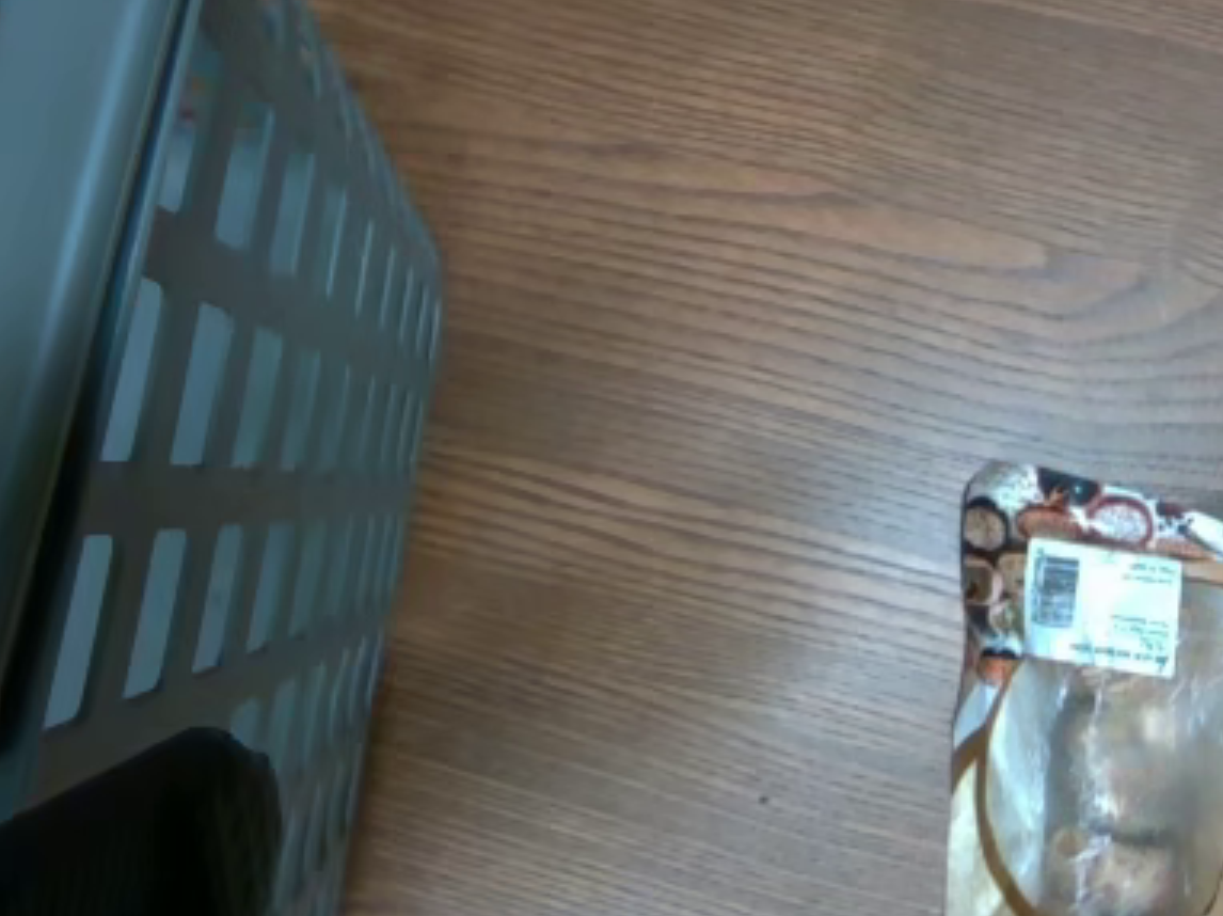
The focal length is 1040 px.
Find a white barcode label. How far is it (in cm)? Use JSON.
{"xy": [1099, 594], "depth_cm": 34.1}
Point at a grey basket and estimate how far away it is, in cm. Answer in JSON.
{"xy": [91, 299], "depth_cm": 10.0}
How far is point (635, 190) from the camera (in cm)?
38.7
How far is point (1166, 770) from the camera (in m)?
0.34
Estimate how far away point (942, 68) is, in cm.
39.3
